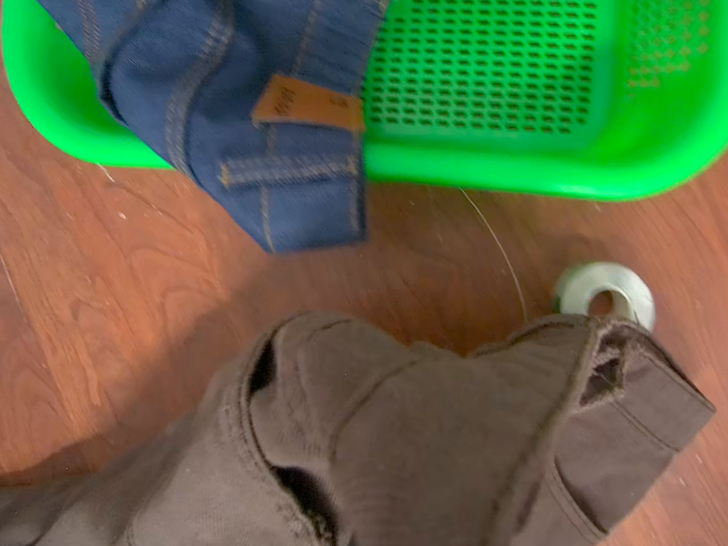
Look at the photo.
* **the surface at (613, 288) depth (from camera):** 249 mm.
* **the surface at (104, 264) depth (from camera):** 358 mm.
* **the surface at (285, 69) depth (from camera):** 255 mm.
